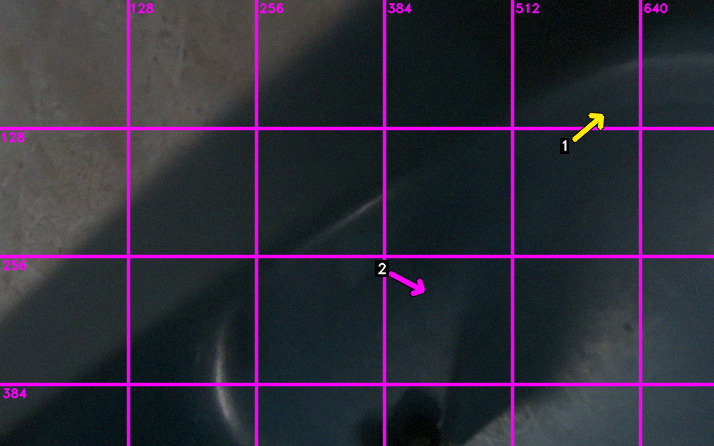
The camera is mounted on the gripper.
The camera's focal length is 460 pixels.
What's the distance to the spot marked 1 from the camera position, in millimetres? 72 mm.
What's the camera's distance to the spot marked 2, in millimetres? 90 mm.
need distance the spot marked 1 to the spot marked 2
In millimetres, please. 42 mm.
